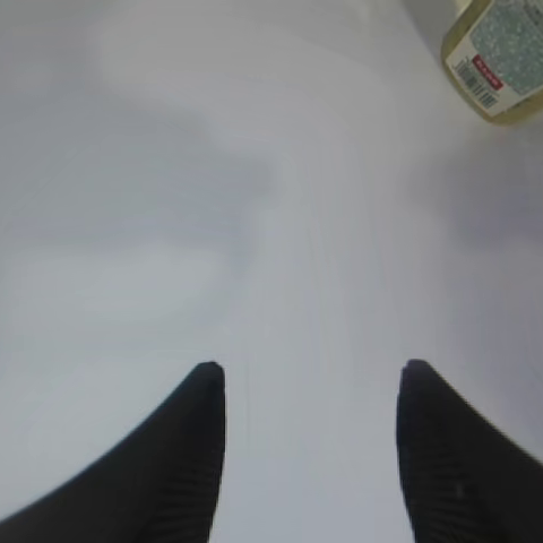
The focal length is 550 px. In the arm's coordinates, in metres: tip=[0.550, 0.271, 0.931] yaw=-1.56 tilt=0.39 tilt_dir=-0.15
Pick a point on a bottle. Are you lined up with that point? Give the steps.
Bottle: pixel (517, 55)
Spot straight below the gripper: (288, 323)
Error right in the picture ≈ 0.084 m
Error up in the picture ≈ 0.109 m
Picture right, in the arm's axes = (cos(yaw), sin(yaw)) = (cos(-1.56), sin(-1.56)) = (0.011, -1.000)
Picture up, in the arm's axes = (-sin(yaw), cos(yaw)) = (1.000, 0.011)
Move = error right × picture right + error up × picture up = 0.084 × (0.011, -1.000) + 0.109 × (1.000, 0.011) = (0.110, -0.083) m
New position = tip + move = (0.550, 0.271) + (0.110, -0.083) = (0.660, 0.188) m
Length of the move = √(0.110² + (-0.083)²) = 0.138 m
Lined up (within 0.02 m)? 0.138 ≥ 0.02, so no
